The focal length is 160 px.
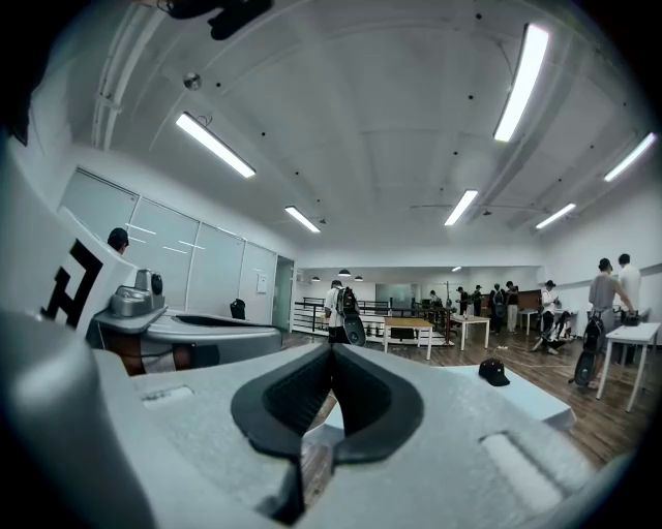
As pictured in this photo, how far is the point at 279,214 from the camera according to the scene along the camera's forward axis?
166.83 inches

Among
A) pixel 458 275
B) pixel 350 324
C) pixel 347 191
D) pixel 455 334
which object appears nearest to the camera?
pixel 350 324

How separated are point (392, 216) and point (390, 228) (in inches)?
14.89

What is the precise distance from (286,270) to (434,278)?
6101 mm

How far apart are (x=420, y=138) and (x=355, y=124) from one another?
107.3 centimetres

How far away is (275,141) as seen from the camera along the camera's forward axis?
2148 mm

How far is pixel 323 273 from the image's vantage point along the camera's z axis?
20.749 feet

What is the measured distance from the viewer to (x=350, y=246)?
483.2 cm

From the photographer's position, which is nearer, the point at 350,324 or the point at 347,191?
the point at 350,324

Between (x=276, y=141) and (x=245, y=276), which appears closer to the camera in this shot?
(x=276, y=141)

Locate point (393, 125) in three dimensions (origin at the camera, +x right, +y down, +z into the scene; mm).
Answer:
(913, -2120, 1780)

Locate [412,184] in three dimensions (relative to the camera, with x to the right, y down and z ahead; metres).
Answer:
(1.748, -1.810, 2.988)

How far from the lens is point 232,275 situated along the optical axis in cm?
292.8

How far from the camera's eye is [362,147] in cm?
228.4

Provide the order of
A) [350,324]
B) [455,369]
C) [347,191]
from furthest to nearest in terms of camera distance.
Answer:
[347,191]
[350,324]
[455,369]

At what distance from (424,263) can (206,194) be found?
17.724ft

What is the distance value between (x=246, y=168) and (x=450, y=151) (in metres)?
3.26

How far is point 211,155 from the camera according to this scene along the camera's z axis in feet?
6.84

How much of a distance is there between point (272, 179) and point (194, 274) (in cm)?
246.9

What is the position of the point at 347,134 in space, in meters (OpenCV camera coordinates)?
(0.229, -2.114, 2.059)

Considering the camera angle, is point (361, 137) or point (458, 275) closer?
point (361, 137)

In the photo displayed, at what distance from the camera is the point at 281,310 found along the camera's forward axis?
4.68 metres

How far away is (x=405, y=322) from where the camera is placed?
126.35 inches
